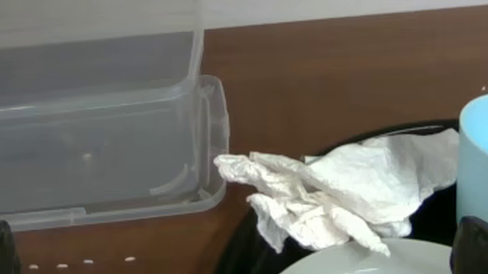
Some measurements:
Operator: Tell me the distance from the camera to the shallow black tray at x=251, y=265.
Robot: about 278 millimeters
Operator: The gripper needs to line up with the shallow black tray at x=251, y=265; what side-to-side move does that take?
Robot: 9 millimeters right
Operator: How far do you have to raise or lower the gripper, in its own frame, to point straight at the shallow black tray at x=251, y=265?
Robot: 150 millimeters down
